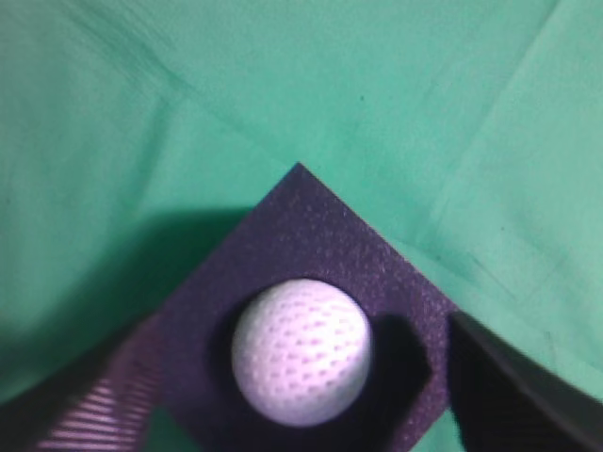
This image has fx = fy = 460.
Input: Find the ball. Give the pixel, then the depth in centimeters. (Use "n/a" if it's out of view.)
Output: (300,351), 12.4 centimetres
